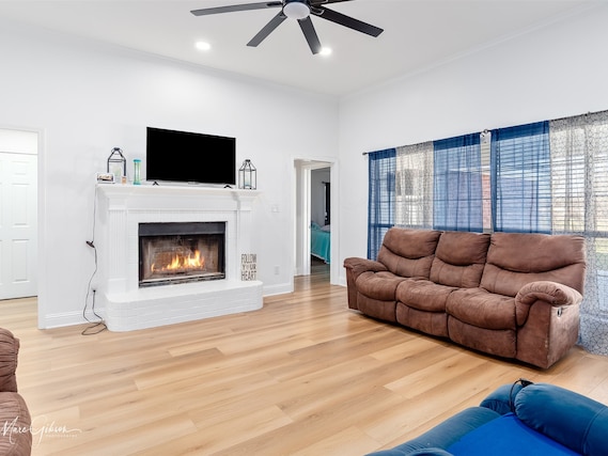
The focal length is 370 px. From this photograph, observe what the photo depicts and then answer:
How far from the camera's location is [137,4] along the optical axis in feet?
11.2

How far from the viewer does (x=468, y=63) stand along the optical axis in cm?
429

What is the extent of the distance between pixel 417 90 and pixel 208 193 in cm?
306

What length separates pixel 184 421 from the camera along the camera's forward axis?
220 cm

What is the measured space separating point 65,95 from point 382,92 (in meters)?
3.97

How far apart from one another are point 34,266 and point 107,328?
2458mm

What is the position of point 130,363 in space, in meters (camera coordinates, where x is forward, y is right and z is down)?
(3.03, -1.39, 1.09)

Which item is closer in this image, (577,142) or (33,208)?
(577,142)

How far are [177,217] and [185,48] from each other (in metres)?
1.95

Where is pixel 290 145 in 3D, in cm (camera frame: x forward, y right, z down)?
(560, -21, -124)

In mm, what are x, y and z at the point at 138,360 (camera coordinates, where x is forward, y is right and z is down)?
(3094, -1356, 1088)

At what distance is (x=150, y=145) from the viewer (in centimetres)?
440

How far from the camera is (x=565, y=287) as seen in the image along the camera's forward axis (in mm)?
2803

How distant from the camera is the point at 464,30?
148 inches

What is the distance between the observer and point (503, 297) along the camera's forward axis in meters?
3.25

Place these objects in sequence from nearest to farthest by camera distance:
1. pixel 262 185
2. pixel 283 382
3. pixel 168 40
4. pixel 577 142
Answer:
pixel 283 382 → pixel 577 142 → pixel 168 40 → pixel 262 185

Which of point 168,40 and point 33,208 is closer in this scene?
point 168,40

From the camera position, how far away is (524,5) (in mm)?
3300

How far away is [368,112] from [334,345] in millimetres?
3657

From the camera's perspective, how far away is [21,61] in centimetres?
383

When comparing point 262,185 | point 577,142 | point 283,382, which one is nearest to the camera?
point 283,382

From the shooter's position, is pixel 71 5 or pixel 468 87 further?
pixel 468 87

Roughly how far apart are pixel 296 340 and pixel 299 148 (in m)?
3.12
